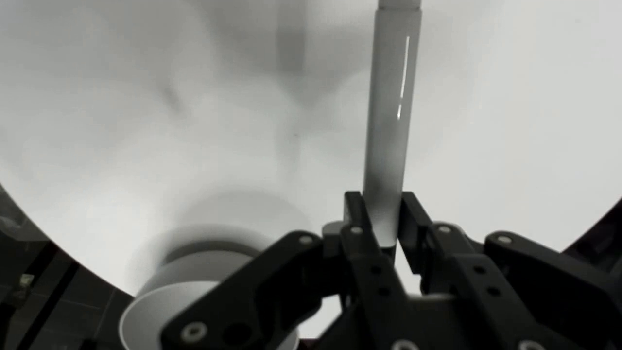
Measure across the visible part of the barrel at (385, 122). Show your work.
Real size ~ 1.7 cm
Opposite edges: (367, 121), (409, 125)
Size in the image = sqrt((409 - 367)**2 + (125 - 121)**2) = 42 px
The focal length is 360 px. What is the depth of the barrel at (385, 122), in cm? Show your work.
Distance from the camera = focal length * real size / size in the image = 360 * 1.7 / 42 = 14.6 cm
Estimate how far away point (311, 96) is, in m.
0.280
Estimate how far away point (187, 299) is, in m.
0.371
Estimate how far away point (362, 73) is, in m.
0.272
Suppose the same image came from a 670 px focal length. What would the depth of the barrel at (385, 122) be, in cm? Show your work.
Distance from the camera = focal length * real size / size in the image = 670 * 1.7 / 42 = 27.1 cm
